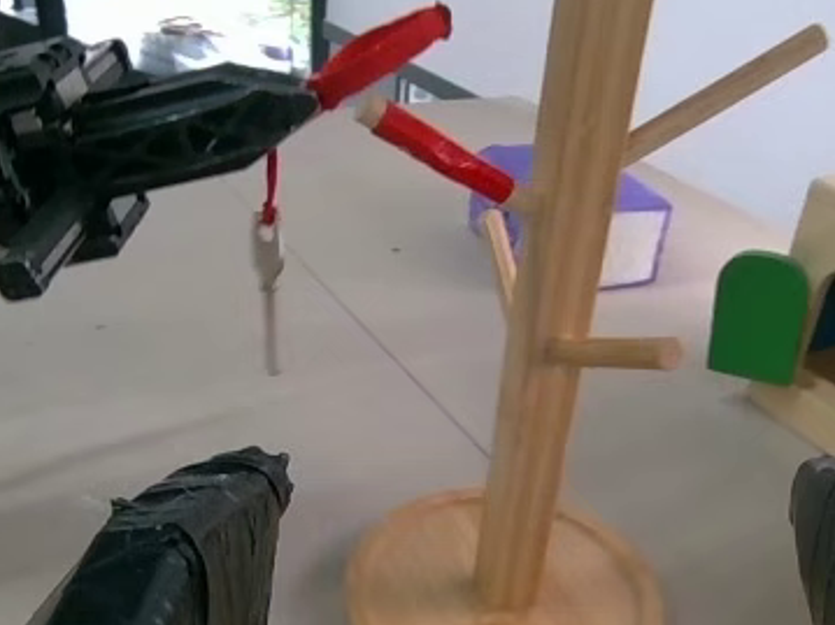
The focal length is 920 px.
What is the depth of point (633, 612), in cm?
36.2
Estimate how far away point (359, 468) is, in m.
0.44
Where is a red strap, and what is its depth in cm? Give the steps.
Position in the image: (377, 52)
Edges: (315, 90), (449, 11)
Size in pixels = sqrt((449 - 315)^2 + (90 - 11)^2) = 156 px
Actual size ≈ 4.5 cm
Distance from the camera = focal length * actual size / size in pixels = 920 * 4.5 / 156 = 26.5 cm
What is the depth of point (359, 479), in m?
0.43
